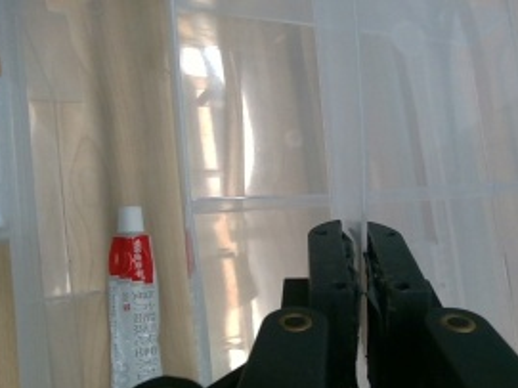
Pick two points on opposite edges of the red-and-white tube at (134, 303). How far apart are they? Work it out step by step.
True size ≈ 2.6 cm
Edges: (110, 305), (157, 303)
Apparent size = sqrt((157 - 110)^2 + (305 - 303)^2) = 47 px
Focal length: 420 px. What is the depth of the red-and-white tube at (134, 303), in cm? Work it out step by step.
Distance = focal length * true size / apparent size = 420 * 2.6 / 47 = 23.2 cm
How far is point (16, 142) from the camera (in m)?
0.16
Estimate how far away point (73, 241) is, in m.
0.25
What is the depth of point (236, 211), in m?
0.28
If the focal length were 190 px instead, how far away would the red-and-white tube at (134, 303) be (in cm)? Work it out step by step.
Distance = focal length * true size / apparent size = 190 * 2.6 / 47 = 10.5 cm
